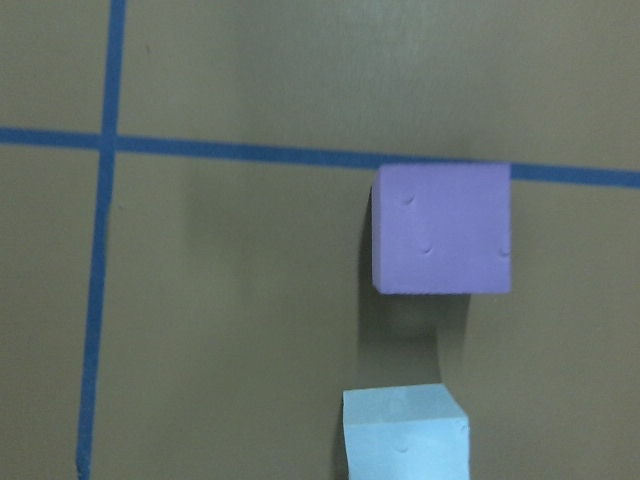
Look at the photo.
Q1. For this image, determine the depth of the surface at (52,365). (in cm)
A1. 29.5 cm.

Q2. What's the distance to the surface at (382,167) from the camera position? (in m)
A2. 0.233 m.

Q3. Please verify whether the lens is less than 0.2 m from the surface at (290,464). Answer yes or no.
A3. No.

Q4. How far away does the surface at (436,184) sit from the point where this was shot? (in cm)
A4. 23.1 cm.

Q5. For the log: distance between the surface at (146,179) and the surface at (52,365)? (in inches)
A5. 5.3 in.

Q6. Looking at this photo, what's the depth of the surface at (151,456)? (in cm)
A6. 29.3 cm.

